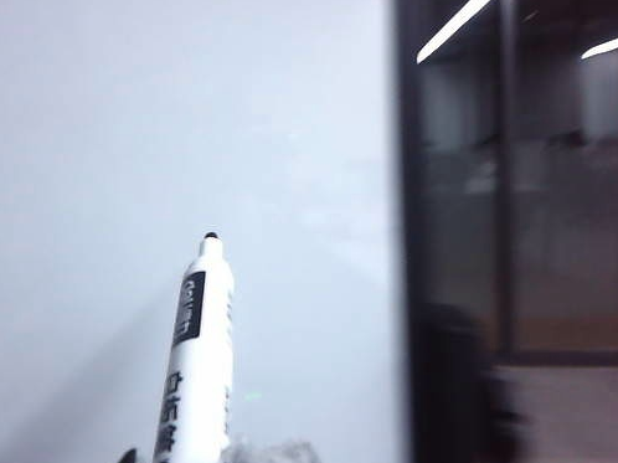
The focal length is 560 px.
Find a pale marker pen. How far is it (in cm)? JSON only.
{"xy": [191, 426], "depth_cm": 10.9}
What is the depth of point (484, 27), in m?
2.685
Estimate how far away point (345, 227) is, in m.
0.275
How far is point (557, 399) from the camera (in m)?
2.532
